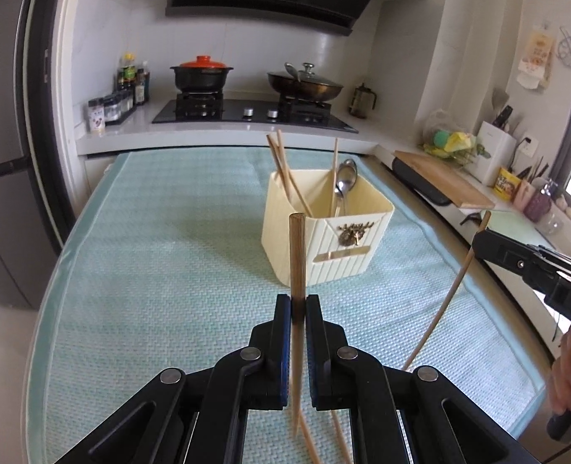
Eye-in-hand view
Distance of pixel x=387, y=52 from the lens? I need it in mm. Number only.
1009
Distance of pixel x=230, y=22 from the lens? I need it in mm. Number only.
907
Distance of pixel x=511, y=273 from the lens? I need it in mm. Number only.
398
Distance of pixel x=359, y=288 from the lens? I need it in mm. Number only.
384
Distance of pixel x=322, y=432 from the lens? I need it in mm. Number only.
211
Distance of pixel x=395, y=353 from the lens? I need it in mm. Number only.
301
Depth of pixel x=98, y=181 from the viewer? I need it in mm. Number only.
687
